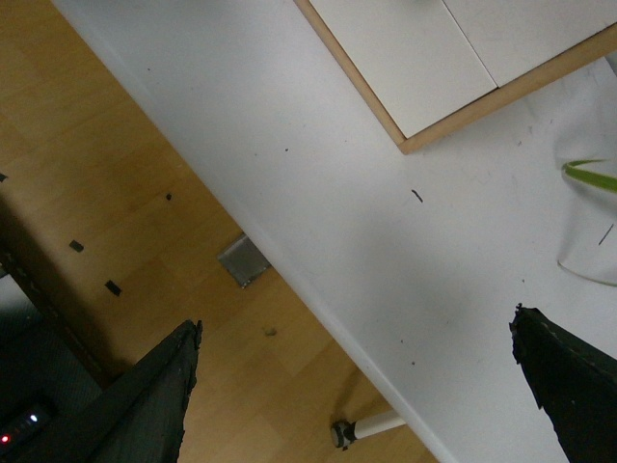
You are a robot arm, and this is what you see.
Operator: Relative to the camera, is the point located at (243, 261) nearer than pixel (411, 196)?
Robot: No.
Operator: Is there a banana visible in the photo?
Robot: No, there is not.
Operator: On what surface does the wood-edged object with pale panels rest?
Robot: It rests on the white tabletop.
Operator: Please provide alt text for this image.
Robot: A view from above shows a white tabletop beside a wooden floor scattered with small dark pieces, with black gripper fingers at the lower edge.
